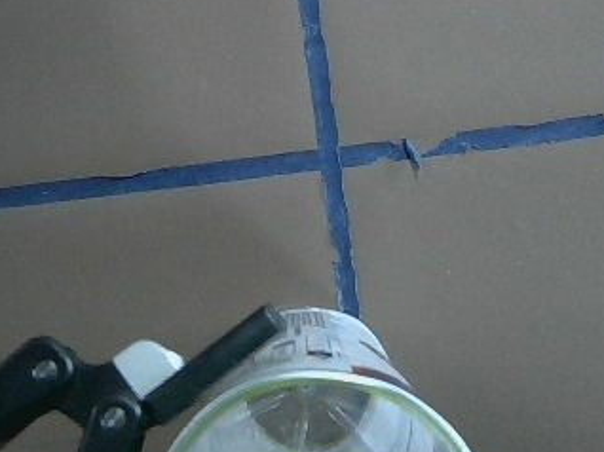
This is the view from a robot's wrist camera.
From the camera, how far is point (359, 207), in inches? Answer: 16.0 inches.
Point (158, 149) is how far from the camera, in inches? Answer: 15.9 inches.
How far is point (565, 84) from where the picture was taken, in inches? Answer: 16.0 inches.
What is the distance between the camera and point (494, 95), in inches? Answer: 16.0 inches.
